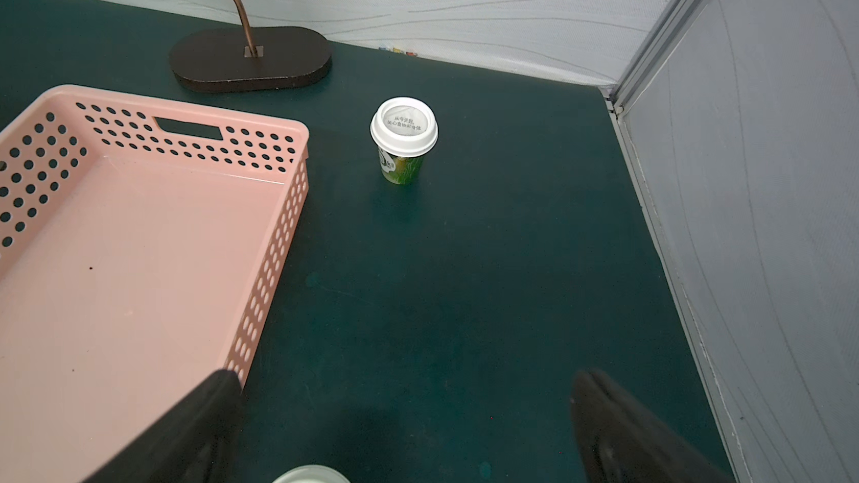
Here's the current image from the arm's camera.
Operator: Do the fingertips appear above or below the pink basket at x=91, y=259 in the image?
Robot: In the image, the fingertips are below the pink basket at x=91, y=259.
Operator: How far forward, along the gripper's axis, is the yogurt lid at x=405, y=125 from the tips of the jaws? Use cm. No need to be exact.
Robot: 30 centimetres more.
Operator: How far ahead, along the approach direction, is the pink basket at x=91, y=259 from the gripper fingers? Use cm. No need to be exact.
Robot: It's 20 centimetres.
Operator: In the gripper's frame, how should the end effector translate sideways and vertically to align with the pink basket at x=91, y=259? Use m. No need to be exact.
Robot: It's 0.30 metres to the left and 0.11 metres down.
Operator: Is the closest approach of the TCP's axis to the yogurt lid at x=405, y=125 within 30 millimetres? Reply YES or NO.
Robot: YES.
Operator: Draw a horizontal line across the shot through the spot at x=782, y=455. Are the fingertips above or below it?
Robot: The fingertips appear above the spot at x=782, y=455 in the shot.
